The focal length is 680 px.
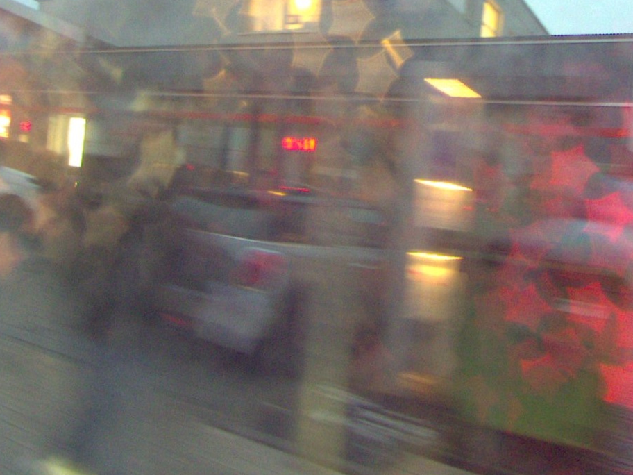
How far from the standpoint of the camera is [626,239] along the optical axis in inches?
146

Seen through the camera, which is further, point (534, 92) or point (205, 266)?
point (534, 92)

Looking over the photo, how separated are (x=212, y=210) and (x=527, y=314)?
1.96m

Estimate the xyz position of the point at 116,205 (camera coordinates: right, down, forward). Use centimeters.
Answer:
(-78, -12, 266)

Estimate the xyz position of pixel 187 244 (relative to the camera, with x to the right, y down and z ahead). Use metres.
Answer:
(-0.57, 0.03, 3.01)

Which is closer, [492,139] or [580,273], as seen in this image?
[580,273]

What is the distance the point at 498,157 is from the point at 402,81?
87.4 inches

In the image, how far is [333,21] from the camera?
3623 mm

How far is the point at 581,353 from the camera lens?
3756mm

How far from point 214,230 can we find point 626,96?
974cm

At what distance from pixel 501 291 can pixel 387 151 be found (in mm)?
6537

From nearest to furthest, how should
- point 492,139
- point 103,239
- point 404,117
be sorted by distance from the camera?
point 103,239 < point 404,117 < point 492,139

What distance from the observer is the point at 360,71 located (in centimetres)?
352

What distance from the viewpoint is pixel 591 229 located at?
3.76 meters

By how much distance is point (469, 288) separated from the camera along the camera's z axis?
158 inches

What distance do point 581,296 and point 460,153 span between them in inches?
87.8

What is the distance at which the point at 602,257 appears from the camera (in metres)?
3.72

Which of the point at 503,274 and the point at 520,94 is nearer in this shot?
the point at 503,274

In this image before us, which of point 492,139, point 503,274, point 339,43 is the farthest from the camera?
point 492,139

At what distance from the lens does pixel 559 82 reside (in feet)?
36.5

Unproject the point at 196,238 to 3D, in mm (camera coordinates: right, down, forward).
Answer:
(-525, 2, 3005)

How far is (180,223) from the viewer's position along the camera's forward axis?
294 centimetres

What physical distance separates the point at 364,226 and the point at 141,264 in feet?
4.41
